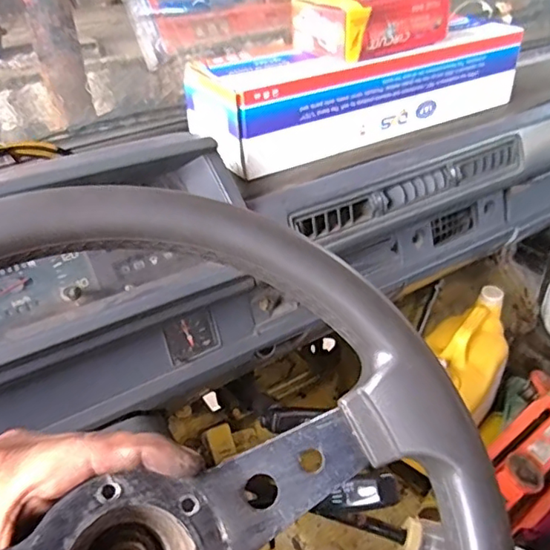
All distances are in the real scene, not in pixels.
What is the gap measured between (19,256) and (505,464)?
81.6 cm

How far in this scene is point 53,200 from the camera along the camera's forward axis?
239 millimetres

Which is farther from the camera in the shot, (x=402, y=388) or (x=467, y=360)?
(x=467, y=360)

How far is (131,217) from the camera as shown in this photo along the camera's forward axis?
0.250 m

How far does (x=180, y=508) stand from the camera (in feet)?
0.801

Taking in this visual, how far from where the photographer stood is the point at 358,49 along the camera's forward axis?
1.828ft

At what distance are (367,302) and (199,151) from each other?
0.798ft

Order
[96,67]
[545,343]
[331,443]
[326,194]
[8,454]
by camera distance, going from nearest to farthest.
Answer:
[8,454]
[331,443]
[326,194]
[545,343]
[96,67]

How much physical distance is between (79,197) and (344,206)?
33.6 cm

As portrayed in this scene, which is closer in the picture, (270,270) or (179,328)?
(270,270)

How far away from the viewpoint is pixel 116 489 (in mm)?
240

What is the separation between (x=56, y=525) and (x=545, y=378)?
1.124 meters

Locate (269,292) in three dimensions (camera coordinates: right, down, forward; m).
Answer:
(-0.006, 0.018, 0.592)

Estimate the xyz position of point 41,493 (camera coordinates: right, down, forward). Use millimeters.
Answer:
(-97, 90, 229)

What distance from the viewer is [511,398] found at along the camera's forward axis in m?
1.127

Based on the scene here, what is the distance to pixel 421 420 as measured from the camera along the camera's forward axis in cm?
25.5

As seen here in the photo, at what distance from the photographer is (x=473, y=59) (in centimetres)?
65.0

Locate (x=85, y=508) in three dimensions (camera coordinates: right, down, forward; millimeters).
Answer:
(-80, 98, 233)

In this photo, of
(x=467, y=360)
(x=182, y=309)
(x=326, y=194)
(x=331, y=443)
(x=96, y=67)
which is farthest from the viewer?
(x=96, y=67)

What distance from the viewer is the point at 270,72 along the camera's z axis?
549mm

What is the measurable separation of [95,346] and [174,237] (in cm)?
21.6

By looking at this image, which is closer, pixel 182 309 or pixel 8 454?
pixel 8 454
